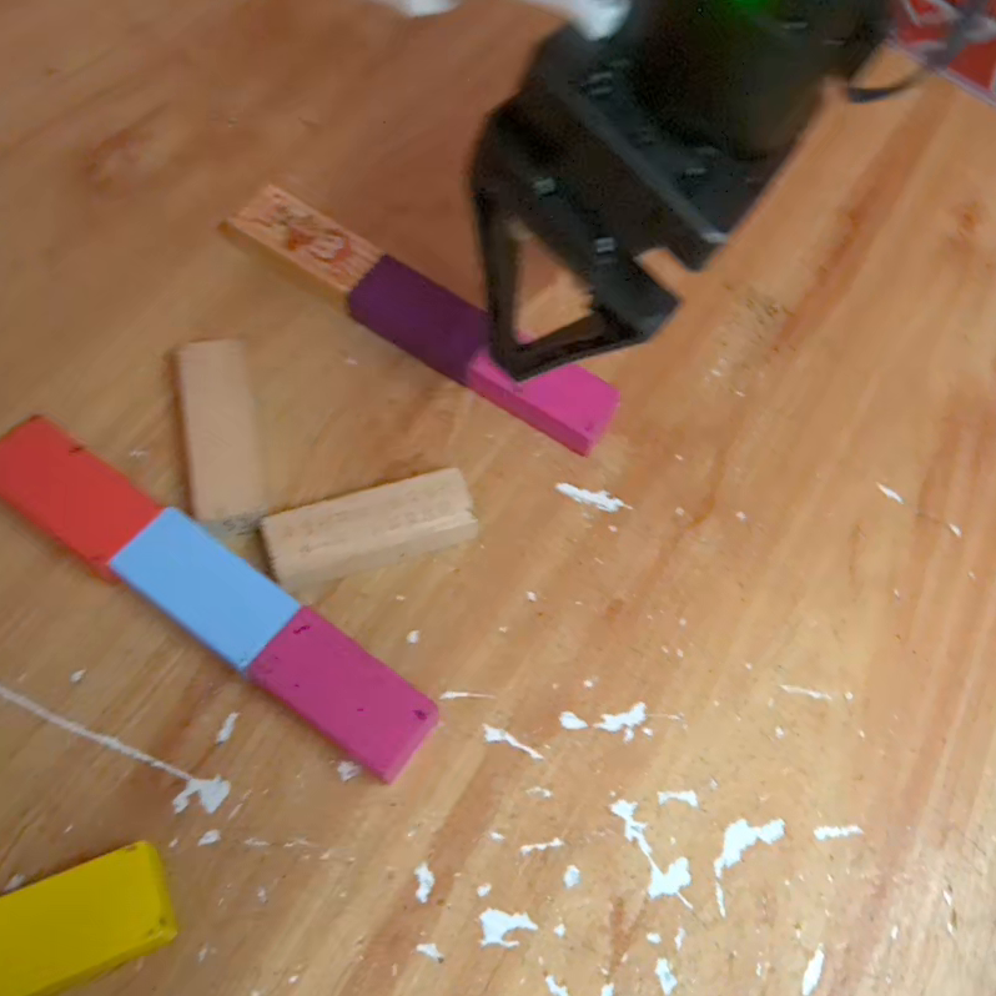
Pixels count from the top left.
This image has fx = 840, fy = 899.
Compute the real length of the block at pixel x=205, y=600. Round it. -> 0.06 m
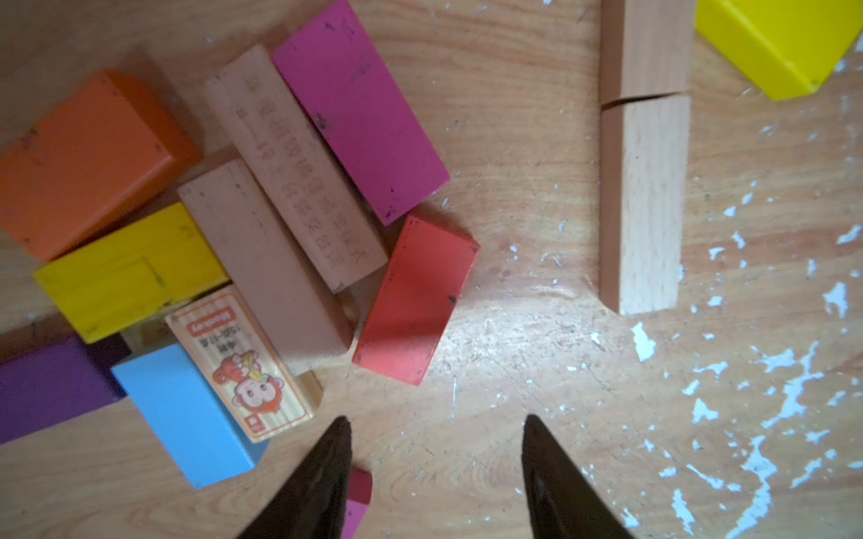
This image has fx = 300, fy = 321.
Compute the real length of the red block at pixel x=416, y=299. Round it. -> 0.06 m
